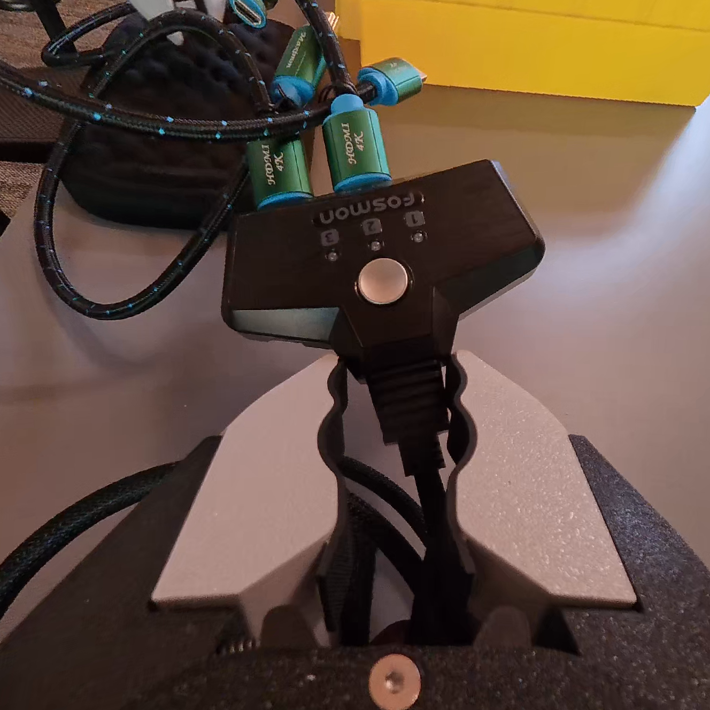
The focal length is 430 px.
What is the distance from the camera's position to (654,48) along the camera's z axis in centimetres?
29.0

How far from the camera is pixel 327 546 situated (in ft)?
0.226

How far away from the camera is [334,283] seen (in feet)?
0.428

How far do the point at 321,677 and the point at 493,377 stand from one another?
3.19 inches

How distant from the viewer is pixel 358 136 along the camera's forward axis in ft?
0.489

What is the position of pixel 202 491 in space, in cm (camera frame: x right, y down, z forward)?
(-2.8, 2.6, 8.1)

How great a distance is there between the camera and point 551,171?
0.277 meters

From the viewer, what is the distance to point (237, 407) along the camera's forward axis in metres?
0.186

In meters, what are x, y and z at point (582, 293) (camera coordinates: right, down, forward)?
(0.125, -0.032, 0.225)

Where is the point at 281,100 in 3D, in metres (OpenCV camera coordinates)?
(-0.025, -0.091, 0.168)

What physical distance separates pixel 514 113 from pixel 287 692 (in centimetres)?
35.6

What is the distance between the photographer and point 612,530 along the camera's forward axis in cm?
6.7

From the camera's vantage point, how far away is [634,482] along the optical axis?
17.0cm

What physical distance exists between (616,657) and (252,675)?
0.046 metres

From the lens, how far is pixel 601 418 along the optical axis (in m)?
0.186
